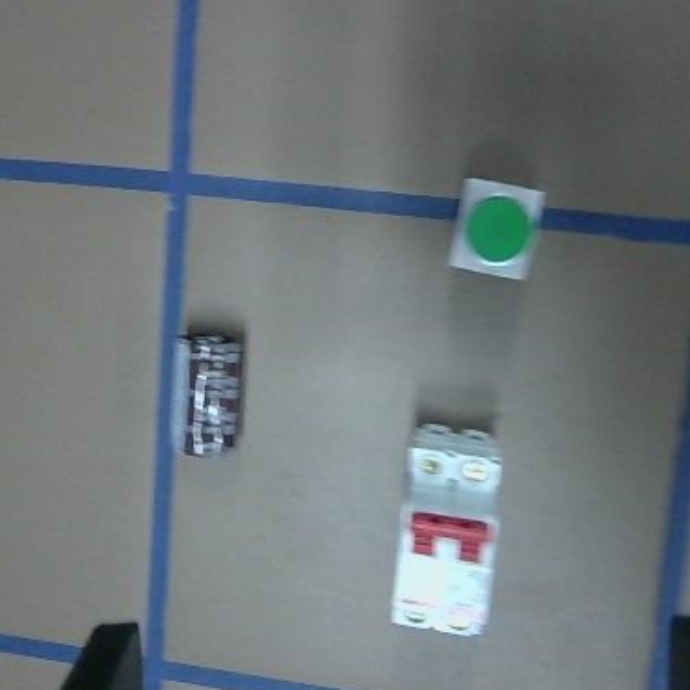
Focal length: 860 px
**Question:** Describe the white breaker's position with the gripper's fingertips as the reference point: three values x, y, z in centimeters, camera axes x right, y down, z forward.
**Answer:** (3.5, 2.0, 19.2)

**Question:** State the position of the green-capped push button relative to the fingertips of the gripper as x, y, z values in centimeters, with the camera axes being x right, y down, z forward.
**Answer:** (5.4, -9.7, 18.6)

